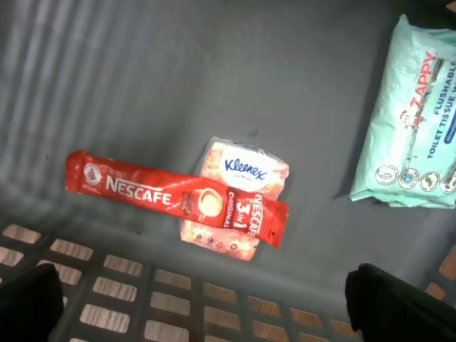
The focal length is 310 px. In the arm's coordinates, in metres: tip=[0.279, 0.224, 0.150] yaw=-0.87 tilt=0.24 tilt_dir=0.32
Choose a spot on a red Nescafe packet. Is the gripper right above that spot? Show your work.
Red Nescafe packet: pixel (192, 198)
Going straight down, the gripper lands at: (192, 185)
Offset right in the picture: about -0.001 m
Offset up in the picture: about -0.009 m
Picture right, in the arm's axes = (cos(yaw), sin(yaw)) = (cos(-0.87), sin(-0.87)) = (0.645, -0.764)
Picture up, in the arm's axes = (-sin(yaw), cos(yaw)) = (0.764, 0.645)
Move = offset right * picture right + offset up * picture up = -0.001 * (0.645, -0.764) + (-0.009) * (0.764, 0.645) = (-0.008, -0.005) m
Goal = tip + move = (0.279, 0.224) + (-0.008, -0.005) = (0.271, 0.219) m
Distance to move = sqrt((-0.008)^2 + (-0.005)^2) = 0.009 m
Lined up (within 0.02 m)? 0.009 < 0.02, so yes
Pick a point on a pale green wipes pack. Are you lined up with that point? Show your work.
Pale green wipes pack: pixel (447, 65)
Going straight down, the gripper lands at: (192, 185)
Offset right in the picture: about 0.155 m
Offset up in the picture: about 0.076 m
Picture right, in the arm's axes = (cos(yaw), sin(yaw)) = (cos(-0.87), sin(-0.87)) = (0.645, -0.764)
Picture up, in the arm's axes = (-sin(yaw), cos(yaw)) = (0.764, 0.645)
Move = offset right * picture right + offset up * picture up = 0.155 * (0.645, -0.764) + 0.076 * (0.764, 0.645) = (0.158, -0.069) m
Goal = tip + move = (0.279, 0.224) + (0.158, -0.069) = (0.437, 0.155) m
Distance to move = sqrt(0.158^2 + (-0.069)^2) = 0.172 m
Lined up (within 0.02 m)? 0.172 >= 0.02, so no
